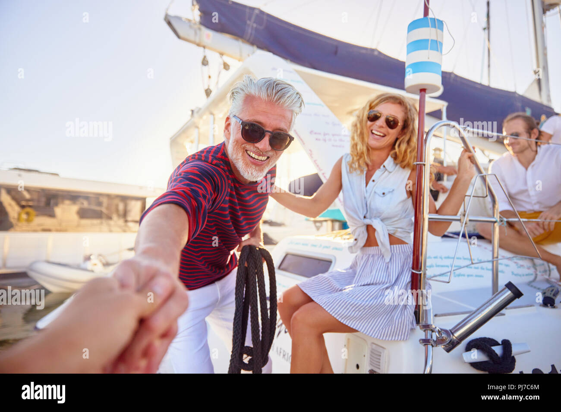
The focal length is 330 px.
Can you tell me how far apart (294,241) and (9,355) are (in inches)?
114

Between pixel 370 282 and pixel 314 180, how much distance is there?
10.2 ft

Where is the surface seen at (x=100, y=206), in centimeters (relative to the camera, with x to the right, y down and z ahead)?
(-597, 2, 1082)

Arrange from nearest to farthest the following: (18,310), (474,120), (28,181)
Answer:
(474,120), (18,310), (28,181)

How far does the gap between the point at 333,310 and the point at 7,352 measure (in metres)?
1.39

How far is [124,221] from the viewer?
1148cm

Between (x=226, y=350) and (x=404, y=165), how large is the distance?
1923mm

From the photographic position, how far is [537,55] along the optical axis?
20.9ft

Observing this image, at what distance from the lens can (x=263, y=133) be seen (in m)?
1.49

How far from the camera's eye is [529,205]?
296 centimetres

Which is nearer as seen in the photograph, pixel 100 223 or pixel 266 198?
pixel 266 198

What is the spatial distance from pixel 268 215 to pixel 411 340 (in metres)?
11.6

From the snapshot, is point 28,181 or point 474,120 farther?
point 28,181

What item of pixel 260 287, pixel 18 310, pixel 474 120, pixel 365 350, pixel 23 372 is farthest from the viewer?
pixel 18 310

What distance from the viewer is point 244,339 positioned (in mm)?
1444

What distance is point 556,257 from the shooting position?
2.73 metres

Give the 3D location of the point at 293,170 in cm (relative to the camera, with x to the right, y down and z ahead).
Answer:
(15, -43, 395)

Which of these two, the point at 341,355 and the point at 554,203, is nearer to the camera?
the point at 341,355

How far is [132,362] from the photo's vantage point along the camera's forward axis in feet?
1.48

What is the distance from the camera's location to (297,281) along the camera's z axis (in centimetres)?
276

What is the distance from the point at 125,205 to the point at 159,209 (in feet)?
38.2

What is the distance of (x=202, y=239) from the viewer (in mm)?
1597

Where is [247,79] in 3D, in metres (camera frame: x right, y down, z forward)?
(-0.16, -0.63, 1.62)
